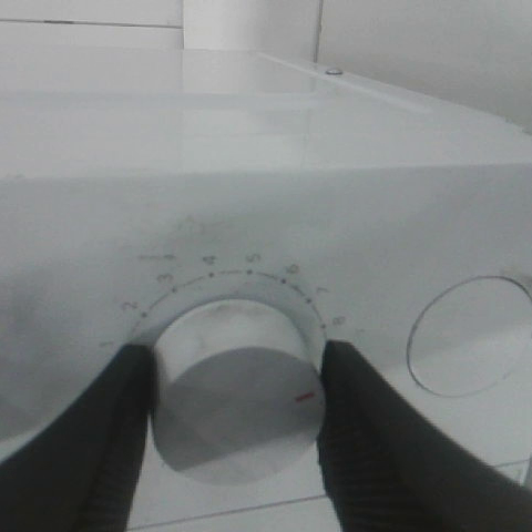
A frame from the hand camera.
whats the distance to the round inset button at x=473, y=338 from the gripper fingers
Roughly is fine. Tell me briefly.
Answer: The round inset button at x=473, y=338 lies roughly 7 cm from the fingertips.
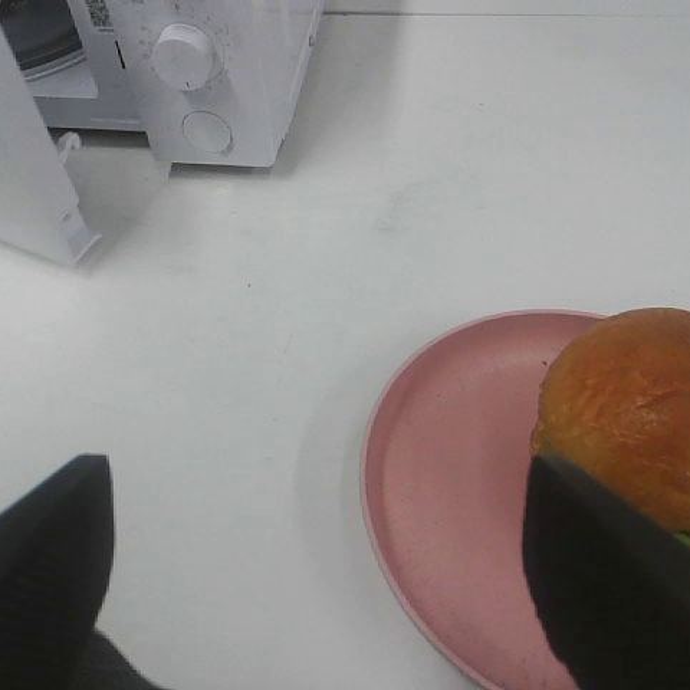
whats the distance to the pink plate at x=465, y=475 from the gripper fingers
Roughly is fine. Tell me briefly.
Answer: The pink plate at x=465, y=475 lies roughly 27 cm from the fingertips.
